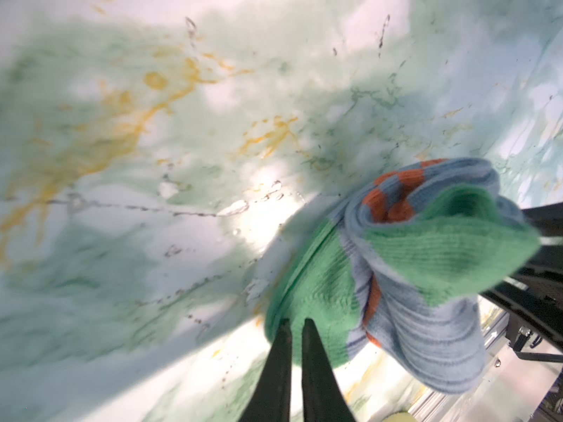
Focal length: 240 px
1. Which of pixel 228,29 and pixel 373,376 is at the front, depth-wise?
pixel 228,29
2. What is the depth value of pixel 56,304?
73 millimetres
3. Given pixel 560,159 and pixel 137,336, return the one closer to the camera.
pixel 137,336
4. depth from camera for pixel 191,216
82 millimetres
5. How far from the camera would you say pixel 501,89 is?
139 millimetres
